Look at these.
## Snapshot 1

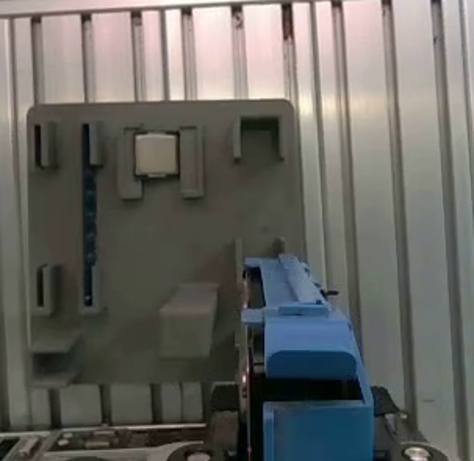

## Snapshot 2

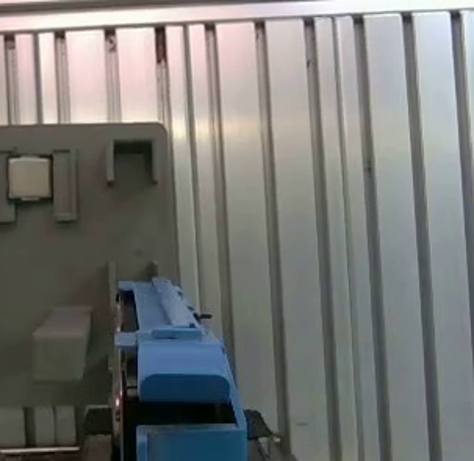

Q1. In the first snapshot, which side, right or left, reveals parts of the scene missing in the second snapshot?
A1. left

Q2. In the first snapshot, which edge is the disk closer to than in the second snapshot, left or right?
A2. right

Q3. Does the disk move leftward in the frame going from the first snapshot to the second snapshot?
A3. yes

